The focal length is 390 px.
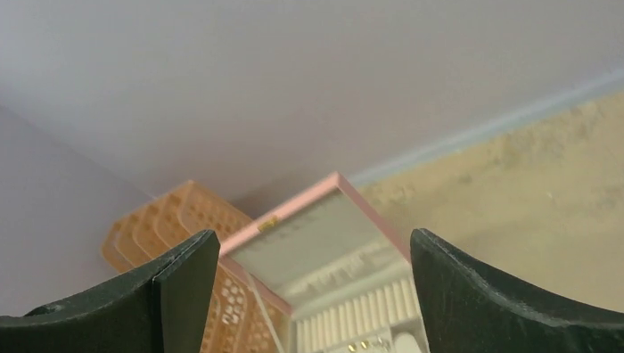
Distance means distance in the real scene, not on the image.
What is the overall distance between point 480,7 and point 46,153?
0.896 metres

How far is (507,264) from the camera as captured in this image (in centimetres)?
51.7

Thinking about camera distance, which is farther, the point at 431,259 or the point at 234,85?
the point at 234,85

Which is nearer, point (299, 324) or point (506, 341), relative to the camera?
point (506, 341)

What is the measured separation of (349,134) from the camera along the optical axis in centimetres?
74.7

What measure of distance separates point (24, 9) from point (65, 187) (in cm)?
37.7

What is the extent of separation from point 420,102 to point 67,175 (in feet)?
2.546

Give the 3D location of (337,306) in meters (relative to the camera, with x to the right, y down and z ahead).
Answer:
(0.039, 0.199, 0.583)

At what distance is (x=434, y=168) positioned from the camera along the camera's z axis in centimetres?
70.5

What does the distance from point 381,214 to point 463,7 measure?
1.201 ft

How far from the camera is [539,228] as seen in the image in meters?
0.517

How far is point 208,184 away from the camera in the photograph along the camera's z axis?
94.1cm

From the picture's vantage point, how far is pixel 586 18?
0.521m

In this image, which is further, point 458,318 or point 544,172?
point 544,172

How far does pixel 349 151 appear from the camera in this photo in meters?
0.784

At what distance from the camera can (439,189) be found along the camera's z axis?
0.667 metres

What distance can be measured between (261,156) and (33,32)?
45.2 centimetres

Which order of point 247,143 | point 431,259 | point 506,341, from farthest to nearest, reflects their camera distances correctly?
point 247,143, point 431,259, point 506,341

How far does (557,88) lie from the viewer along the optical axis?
1.979ft

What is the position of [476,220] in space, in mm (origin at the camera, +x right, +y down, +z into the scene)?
(253, 68, 588)

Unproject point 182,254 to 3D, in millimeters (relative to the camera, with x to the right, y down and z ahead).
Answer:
(-38, 23, 112)

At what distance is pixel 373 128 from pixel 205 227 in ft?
1.190

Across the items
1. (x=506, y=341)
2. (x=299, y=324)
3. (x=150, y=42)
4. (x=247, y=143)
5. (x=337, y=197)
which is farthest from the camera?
(x=247, y=143)
